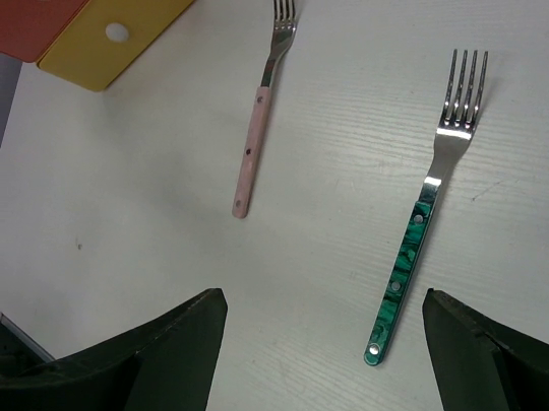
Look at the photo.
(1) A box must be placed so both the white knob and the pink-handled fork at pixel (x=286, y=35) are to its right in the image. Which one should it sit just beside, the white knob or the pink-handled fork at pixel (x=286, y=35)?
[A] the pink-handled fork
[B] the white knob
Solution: [B]
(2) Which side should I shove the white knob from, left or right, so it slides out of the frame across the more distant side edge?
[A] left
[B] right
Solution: [A]
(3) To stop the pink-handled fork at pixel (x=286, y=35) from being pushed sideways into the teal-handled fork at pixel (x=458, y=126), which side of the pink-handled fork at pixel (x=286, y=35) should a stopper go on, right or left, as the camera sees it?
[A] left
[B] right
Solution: [B]
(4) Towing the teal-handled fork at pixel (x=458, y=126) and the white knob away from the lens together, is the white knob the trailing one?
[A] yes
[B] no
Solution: [B]
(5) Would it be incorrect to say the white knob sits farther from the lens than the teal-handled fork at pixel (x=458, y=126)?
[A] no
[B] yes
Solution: [A]
